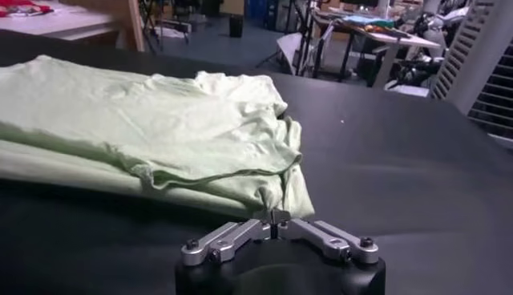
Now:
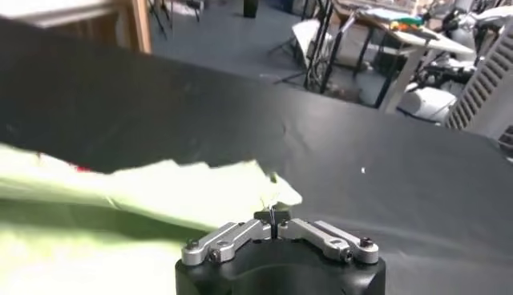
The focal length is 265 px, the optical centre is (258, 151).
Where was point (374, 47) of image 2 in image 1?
[356, 55]
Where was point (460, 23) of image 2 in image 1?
[429, 24]
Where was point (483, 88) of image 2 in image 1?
[450, 73]
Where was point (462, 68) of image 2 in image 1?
[432, 60]
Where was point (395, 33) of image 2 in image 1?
[369, 33]
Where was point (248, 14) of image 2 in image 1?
[234, 34]
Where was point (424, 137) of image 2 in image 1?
[393, 100]
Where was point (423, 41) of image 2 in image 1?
[395, 39]
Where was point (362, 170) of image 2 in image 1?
[342, 121]
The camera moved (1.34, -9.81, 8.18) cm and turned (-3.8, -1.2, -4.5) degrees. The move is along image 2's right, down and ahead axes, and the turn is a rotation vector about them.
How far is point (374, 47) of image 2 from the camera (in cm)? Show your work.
In image 1: (356, 55)
Lens distortion: small
Without the rotation = (356, 55) rotated by (3.8, 1.2, 4.5) degrees = (373, 42)
Disparity in y = 42 - 47 = -5 px, too small to triangulate
Depth by eye ≈ 361.4 cm
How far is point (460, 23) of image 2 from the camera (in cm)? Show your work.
In image 1: (429, 24)
Lens distortion: small
Without the rotation = (429, 24) rotated by (3.8, 1.2, 4.5) degrees = (454, 15)
Disparity in y = 15 - 23 = -8 px, too small to triangulate
Depth by eye ≈ 190.4 cm
